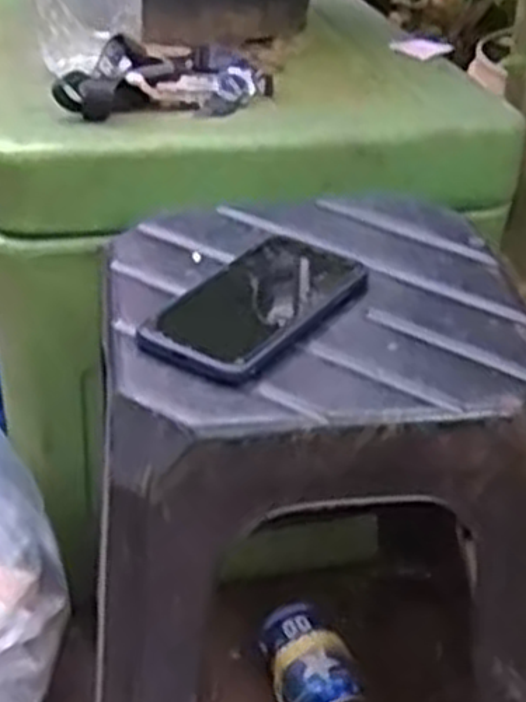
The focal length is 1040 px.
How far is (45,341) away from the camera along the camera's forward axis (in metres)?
0.840

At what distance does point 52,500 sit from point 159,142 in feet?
1.020

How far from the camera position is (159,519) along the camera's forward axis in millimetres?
563

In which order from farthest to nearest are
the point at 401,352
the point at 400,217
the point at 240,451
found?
the point at 400,217 → the point at 401,352 → the point at 240,451

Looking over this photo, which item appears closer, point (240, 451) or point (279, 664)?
point (240, 451)

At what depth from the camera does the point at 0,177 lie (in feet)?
2.558

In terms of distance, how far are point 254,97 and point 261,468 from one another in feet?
1.377

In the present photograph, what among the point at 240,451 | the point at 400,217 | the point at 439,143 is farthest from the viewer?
the point at 439,143

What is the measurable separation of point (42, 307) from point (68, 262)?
50mm

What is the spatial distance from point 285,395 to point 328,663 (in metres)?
0.411

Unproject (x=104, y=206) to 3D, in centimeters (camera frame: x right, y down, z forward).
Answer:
(-12.0, -10.9, 79.1)

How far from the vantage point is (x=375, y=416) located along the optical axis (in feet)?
1.827

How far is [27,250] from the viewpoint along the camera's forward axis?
80.2 cm

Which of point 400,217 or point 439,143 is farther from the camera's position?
point 439,143

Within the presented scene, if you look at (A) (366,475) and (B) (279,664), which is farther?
(B) (279,664)

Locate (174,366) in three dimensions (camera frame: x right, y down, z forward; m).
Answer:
(-0.050, 0.009, 0.589)

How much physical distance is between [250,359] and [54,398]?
0.318 metres

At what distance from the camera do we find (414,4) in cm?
234.1

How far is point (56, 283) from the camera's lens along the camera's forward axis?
81.1 centimetres

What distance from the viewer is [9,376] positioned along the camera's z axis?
86.9cm

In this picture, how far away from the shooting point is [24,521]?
86.7 cm

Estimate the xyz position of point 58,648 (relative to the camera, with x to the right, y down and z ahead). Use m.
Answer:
(-0.169, 0.246, 0.857)

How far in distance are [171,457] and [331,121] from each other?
0.414 meters
